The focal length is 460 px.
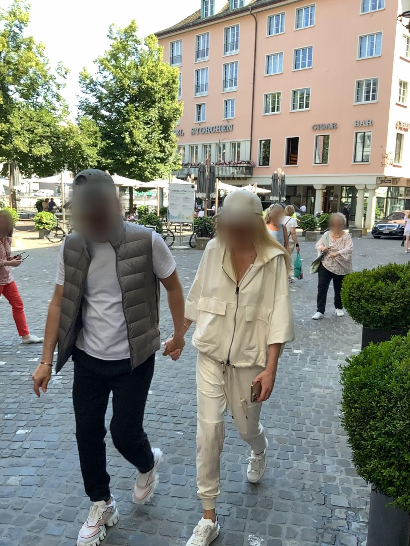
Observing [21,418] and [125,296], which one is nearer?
[125,296]

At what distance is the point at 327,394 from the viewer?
3.92m

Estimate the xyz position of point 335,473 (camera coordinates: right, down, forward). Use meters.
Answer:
(0.78, 1.21, 2.74)

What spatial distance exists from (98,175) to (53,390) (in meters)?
2.73

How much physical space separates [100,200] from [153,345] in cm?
71

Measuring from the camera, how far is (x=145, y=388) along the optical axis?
214 cm

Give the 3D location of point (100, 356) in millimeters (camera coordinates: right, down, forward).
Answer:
(-490, 394, 2121)

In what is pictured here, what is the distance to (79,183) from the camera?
182cm

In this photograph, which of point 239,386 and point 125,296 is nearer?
point 125,296

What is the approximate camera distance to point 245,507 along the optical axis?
2434mm

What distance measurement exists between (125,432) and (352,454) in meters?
1.05

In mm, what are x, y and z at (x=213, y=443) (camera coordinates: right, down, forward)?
(36, 819, 2170)

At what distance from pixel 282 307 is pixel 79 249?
0.95 metres

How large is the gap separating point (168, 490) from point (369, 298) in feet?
7.50

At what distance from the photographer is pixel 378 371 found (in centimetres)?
163

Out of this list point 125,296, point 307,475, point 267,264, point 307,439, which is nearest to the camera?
point 125,296

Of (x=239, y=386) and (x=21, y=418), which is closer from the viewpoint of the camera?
(x=239, y=386)

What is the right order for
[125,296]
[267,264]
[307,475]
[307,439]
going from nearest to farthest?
[125,296] → [267,264] → [307,475] → [307,439]

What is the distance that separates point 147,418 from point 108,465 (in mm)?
654

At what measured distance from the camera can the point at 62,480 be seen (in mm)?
2668

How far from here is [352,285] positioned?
4.05 metres

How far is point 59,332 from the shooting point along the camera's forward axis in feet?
6.88

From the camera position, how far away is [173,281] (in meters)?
2.14
